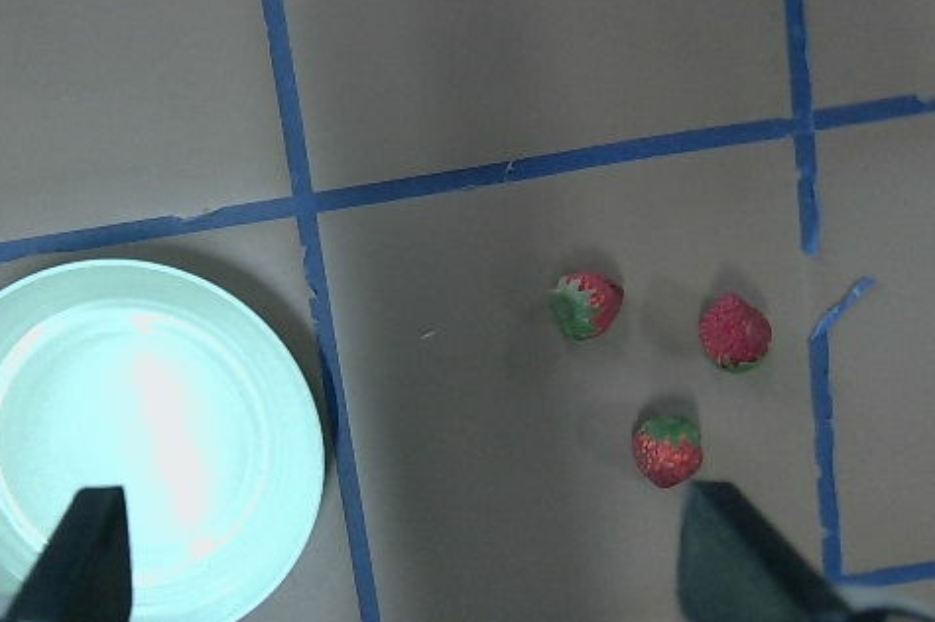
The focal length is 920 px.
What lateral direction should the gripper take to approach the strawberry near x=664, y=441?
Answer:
right
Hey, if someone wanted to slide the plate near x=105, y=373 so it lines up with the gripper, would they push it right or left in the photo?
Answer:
right
